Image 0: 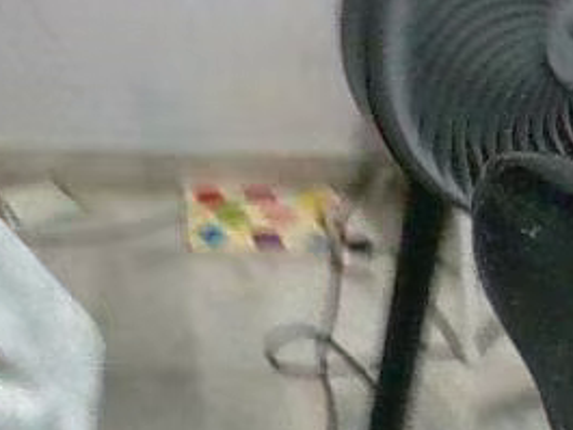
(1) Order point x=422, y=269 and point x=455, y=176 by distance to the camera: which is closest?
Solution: point x=455, y=176
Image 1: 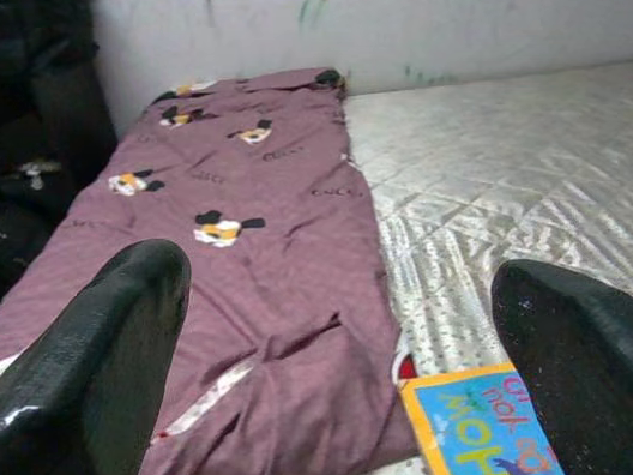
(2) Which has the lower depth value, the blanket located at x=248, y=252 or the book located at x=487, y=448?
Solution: the book
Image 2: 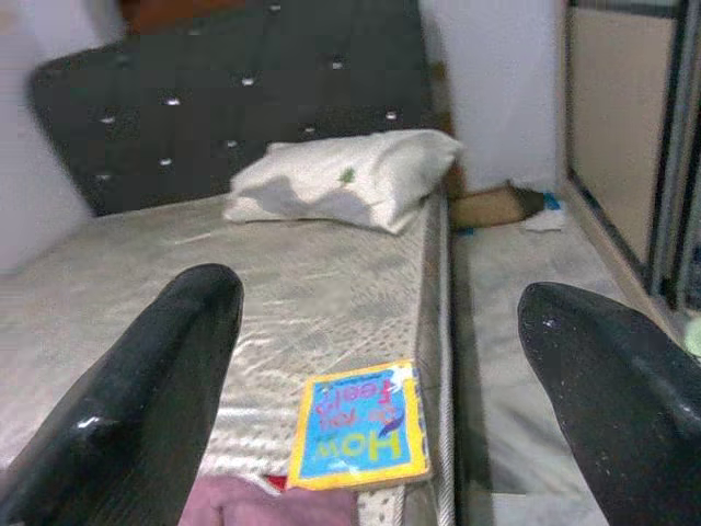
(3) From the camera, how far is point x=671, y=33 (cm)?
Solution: 85.8 cm
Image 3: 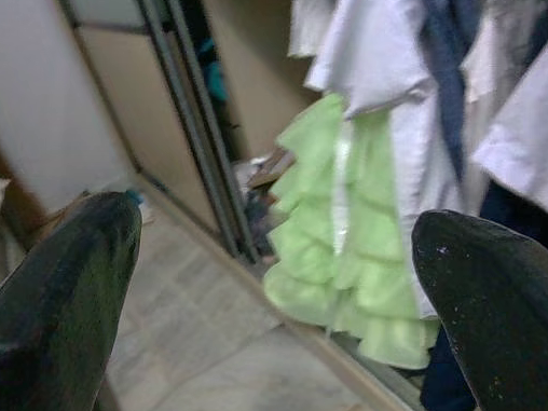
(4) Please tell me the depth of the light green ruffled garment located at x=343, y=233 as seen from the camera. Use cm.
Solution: 70.0 cm
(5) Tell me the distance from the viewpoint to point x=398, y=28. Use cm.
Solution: 47.8 cm
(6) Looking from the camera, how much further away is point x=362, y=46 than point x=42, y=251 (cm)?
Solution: 44.7 cm
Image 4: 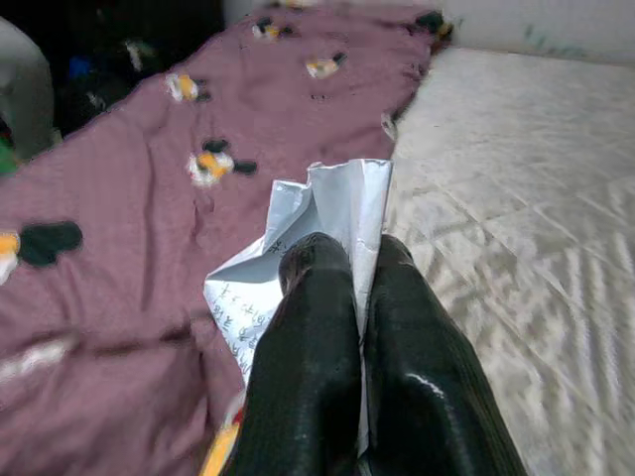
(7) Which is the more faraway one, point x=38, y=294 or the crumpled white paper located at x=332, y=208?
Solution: point x=38, y=294
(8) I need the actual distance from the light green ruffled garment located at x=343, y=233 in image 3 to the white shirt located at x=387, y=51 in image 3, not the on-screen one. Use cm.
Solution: 29.8 cm
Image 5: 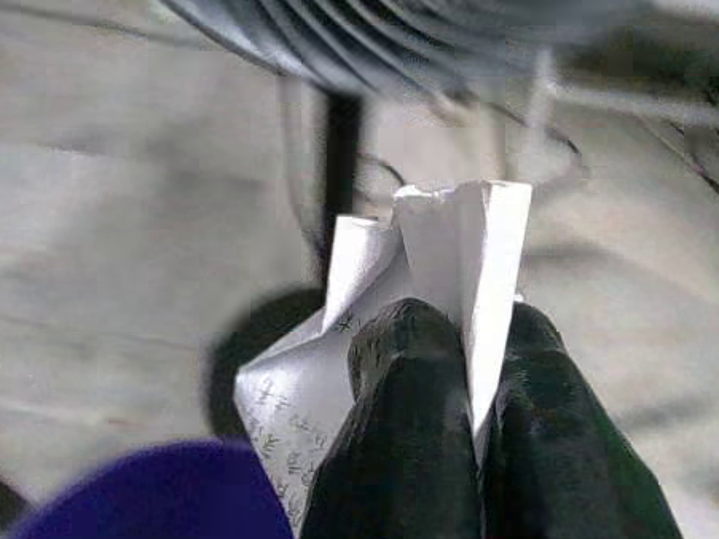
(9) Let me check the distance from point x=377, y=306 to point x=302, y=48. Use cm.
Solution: 19.2 cm
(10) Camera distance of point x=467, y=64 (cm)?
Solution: 28.2 cm
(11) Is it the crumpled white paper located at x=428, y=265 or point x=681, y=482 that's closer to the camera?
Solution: the crumpled white paper located at x=428, y=265
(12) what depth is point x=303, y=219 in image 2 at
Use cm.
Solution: 118.2 cm
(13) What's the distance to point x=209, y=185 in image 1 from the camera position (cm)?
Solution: 101.0 cm
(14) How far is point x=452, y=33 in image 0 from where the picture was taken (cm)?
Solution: 53.3 cm
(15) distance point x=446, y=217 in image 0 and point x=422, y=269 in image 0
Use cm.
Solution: 5.1 cm
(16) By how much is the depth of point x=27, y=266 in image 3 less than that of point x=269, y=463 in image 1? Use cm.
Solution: 34.8 cm
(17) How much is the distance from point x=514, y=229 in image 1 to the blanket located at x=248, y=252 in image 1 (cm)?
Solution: 42.2 cm
